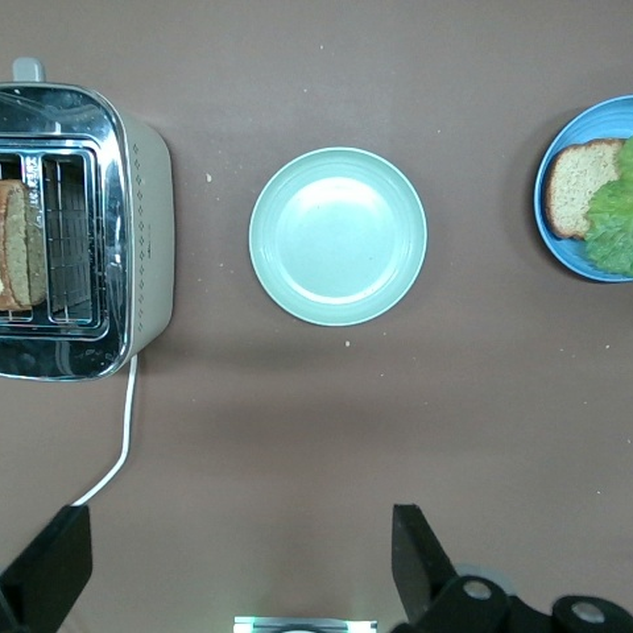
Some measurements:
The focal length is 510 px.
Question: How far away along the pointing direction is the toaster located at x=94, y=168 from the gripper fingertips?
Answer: 10.3 in

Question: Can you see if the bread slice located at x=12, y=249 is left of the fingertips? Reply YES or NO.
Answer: YES

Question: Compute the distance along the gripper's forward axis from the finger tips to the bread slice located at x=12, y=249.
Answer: 9.3 in

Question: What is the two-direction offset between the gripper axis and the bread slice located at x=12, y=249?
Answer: Left 7.6 in, up 3.8 in

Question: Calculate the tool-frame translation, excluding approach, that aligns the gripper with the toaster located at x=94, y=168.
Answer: Left 5.4 in, up 6.5 in

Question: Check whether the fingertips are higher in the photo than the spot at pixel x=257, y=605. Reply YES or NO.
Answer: YES

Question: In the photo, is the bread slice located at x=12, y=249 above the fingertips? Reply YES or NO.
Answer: YES

